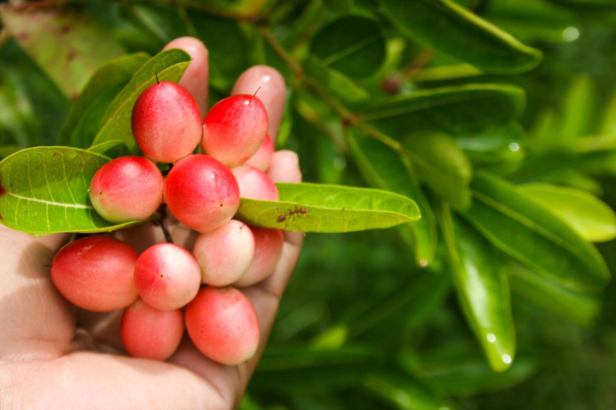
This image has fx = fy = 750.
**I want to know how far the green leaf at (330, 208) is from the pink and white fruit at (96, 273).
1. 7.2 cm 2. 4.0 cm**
1

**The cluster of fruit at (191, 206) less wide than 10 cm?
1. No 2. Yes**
2

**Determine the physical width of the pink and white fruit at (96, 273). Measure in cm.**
2.2 cm.

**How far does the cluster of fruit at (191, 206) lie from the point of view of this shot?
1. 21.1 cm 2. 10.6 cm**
1

